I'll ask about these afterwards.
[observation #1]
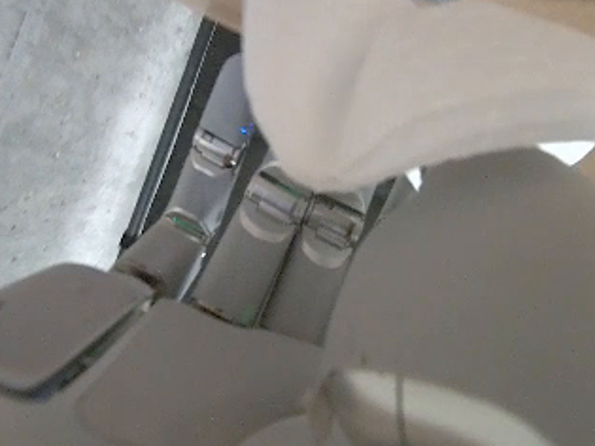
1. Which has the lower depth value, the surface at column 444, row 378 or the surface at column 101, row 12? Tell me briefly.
Looks like the surface at column 444, row 378.
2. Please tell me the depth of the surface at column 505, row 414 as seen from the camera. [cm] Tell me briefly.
4.2 centimeters, roughly.
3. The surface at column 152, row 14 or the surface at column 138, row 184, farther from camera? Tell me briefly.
That's the surface at column 138, row 184.
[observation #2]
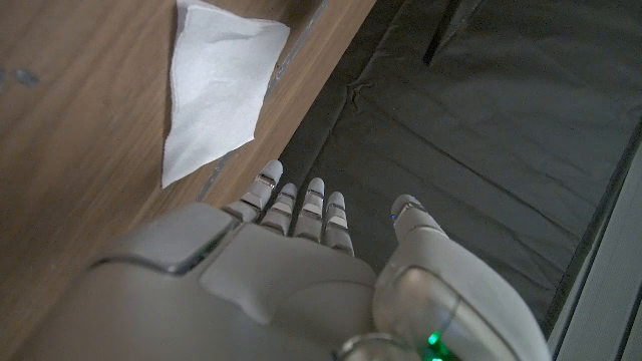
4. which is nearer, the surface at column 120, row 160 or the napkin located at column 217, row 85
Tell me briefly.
Going with the surface at column 120, row 160.
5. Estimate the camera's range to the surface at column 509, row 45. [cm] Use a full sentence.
The camera is 63.9 centimeters from the surface at column 509, row 45.
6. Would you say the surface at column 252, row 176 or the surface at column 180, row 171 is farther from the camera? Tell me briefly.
The surface at column 252, row 176, it's more distant.
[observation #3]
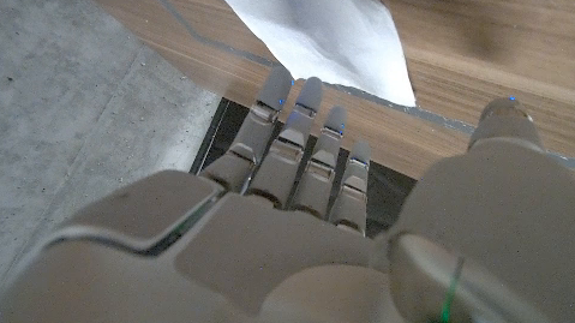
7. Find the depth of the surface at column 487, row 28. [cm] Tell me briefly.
About 11.8 centimeters.
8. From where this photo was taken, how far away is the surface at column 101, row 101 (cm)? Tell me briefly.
52.0 centimeters or so.
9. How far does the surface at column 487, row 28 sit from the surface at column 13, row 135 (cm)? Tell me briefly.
Roughly 59.0 centimeters in a straight line.
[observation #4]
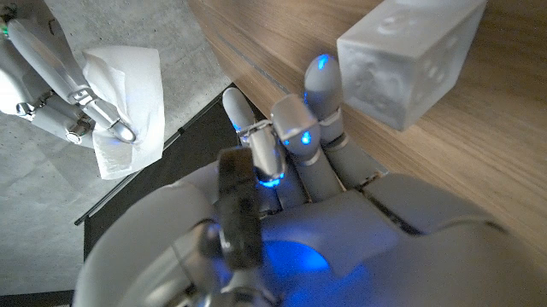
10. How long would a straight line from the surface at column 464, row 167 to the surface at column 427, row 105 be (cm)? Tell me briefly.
The distance is about 8.7 centimeters.
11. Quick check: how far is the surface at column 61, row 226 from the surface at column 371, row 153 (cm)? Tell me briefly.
I'd say 137.5 centimeters.
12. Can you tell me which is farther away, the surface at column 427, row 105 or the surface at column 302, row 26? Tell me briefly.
I'd go with the surface at column 302, row 26.
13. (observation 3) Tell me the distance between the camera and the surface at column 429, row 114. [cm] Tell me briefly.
Roughly 22.2 centimeters.
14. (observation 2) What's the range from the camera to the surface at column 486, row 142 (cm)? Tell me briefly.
About 61.9 centimeters.
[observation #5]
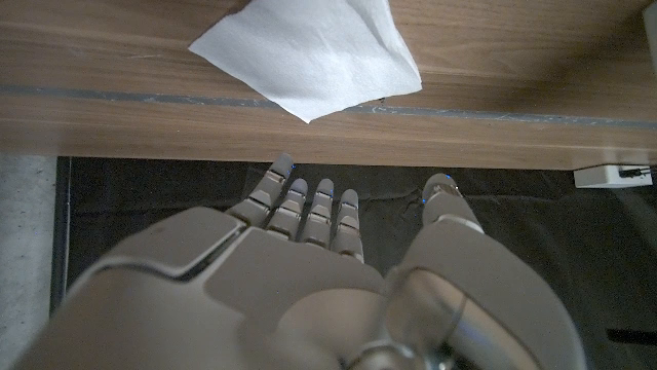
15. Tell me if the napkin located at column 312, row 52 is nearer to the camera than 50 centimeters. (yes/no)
yes
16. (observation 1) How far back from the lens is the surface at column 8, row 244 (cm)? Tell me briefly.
Approximately 56.7 centimeters.
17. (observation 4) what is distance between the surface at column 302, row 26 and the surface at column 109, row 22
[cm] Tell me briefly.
I get 71.4 centimeters.
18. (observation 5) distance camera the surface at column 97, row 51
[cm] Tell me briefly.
Looks like 18.3 centimeters.
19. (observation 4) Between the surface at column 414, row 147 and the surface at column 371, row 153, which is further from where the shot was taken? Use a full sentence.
The surface at column 371, row 153 is the more distant one.
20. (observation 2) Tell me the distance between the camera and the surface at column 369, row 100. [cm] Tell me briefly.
59.8 centimeters or so.
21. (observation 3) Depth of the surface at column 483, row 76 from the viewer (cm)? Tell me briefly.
14.7 centimeters or so.
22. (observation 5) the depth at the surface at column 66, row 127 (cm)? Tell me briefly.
I'd estimate 31.8 centimeters.
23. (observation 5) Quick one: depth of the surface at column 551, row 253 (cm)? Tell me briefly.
Close to 57.8 centimeters.
